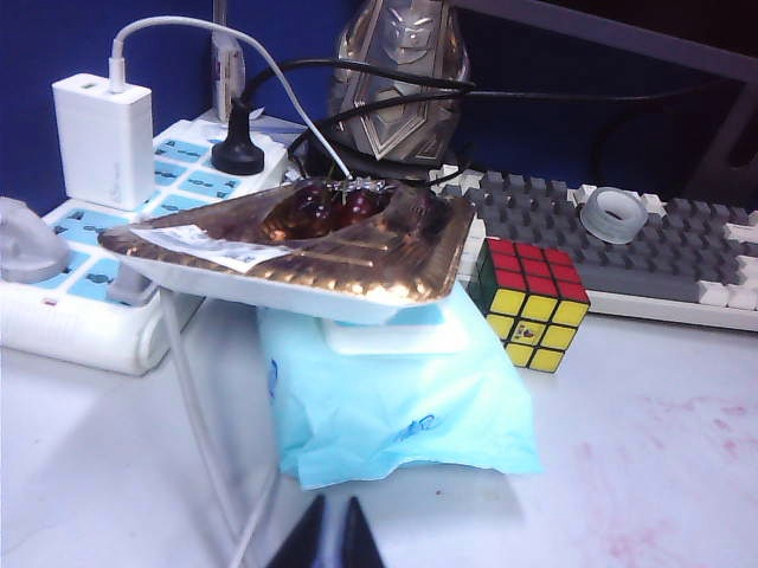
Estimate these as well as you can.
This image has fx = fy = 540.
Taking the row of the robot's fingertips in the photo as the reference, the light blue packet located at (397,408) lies above it.
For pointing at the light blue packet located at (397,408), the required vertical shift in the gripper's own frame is down.
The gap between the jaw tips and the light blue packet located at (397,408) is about 135 millimetres.
